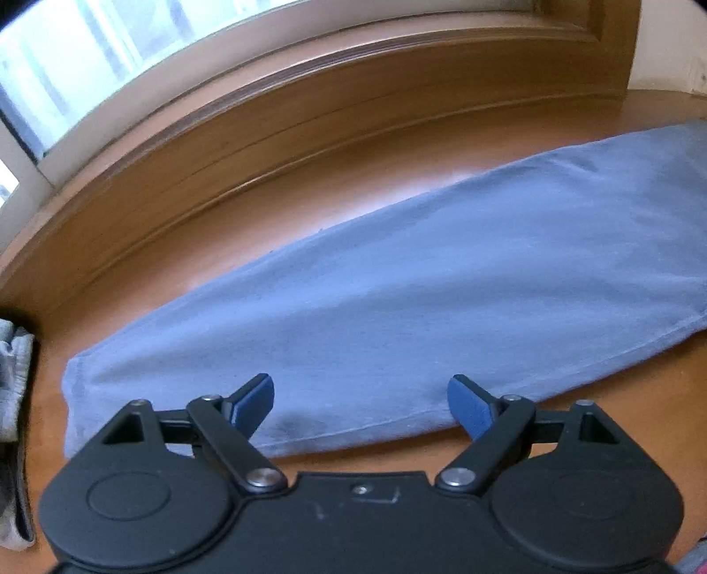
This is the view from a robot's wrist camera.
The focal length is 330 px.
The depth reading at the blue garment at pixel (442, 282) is seventeen centimetres.
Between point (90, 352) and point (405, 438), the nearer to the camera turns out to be point (405, 438).
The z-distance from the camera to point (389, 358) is sixteen centimetres.
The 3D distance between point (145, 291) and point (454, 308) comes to twenty-three centimetres.
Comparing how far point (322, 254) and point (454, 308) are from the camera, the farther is point (322, 254).
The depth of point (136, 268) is twenty-five centimetres.
